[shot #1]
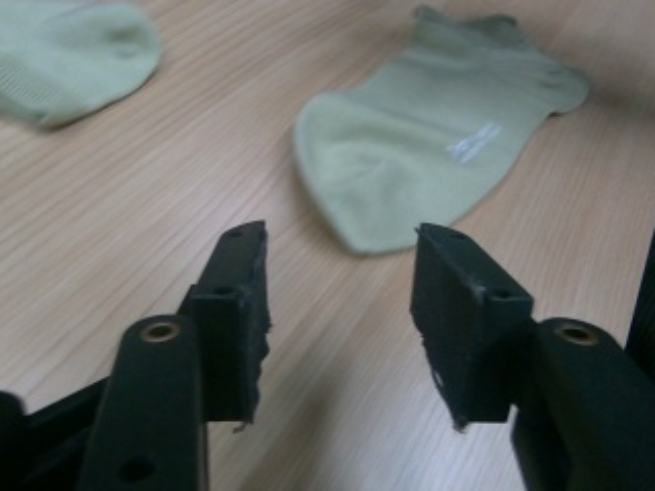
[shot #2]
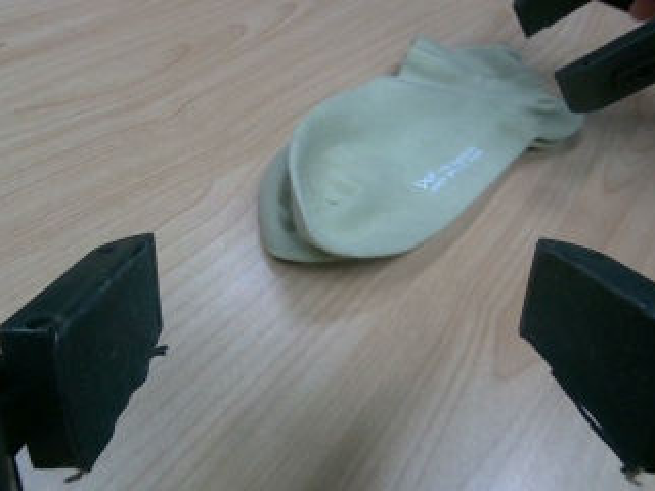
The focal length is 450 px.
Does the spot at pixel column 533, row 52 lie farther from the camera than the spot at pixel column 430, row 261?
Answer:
Yes
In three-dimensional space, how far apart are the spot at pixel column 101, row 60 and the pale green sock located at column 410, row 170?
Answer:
6.9 inches
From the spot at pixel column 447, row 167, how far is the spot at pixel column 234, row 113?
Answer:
4.2 inches
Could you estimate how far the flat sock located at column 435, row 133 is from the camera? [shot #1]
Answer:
7.9 inches
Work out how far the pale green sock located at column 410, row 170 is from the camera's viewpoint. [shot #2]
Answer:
7.8 inches
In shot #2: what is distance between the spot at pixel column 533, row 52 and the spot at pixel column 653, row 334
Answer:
11.7 inches
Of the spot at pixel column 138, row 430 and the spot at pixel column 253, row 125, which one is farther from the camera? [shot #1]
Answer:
The spot at pixel column 253, row 125
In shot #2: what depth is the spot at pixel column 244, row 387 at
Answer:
5.3 inches
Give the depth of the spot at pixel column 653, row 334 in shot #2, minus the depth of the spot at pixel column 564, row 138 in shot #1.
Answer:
-6.0 inches
